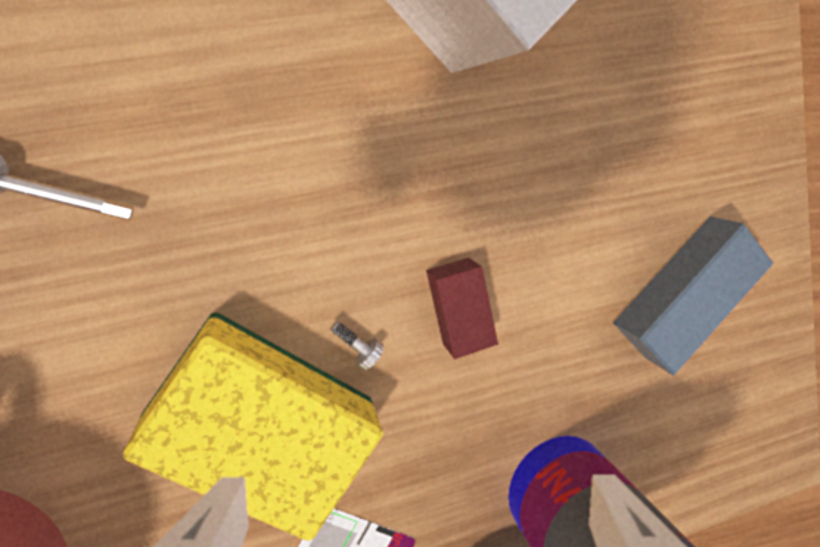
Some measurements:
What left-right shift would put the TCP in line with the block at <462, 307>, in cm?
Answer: right: 1.9 centimeters
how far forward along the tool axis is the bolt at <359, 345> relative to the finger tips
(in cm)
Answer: 13.8 centimeters
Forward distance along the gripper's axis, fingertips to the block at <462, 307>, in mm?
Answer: 143 millimeters
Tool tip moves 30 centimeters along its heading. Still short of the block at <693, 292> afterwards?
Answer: no
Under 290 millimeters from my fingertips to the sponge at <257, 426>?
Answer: yes
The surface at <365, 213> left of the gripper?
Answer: yes
